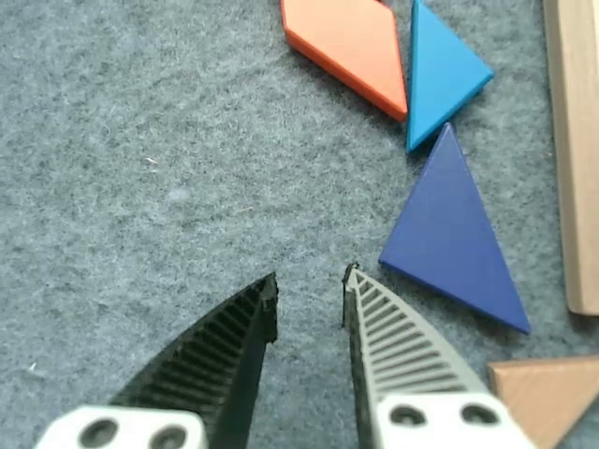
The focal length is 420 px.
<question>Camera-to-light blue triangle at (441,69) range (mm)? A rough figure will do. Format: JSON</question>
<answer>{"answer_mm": 129}</answer>
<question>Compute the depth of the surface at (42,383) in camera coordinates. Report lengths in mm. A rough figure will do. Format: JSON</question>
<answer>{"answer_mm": 147}</answer>
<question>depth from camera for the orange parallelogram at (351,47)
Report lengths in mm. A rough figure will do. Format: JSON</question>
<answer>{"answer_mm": 133}</answer>
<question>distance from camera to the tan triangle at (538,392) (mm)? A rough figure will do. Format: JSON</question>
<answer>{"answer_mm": 117}</answer>
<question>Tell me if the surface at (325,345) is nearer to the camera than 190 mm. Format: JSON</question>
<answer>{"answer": true}</answer>
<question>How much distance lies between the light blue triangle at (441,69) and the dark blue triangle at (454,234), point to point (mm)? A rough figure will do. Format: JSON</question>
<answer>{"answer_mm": 50}</answer>
